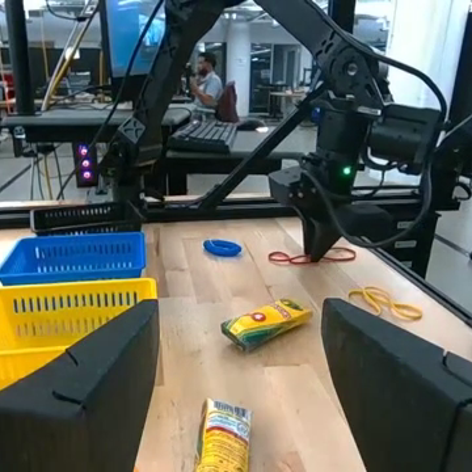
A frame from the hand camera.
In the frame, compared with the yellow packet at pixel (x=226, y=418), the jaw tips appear higher.
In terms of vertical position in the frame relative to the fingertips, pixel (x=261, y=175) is further up.
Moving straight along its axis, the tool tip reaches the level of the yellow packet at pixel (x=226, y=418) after 13.2 centimetres.
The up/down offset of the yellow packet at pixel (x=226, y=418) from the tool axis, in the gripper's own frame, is 15.6 centimetres down.
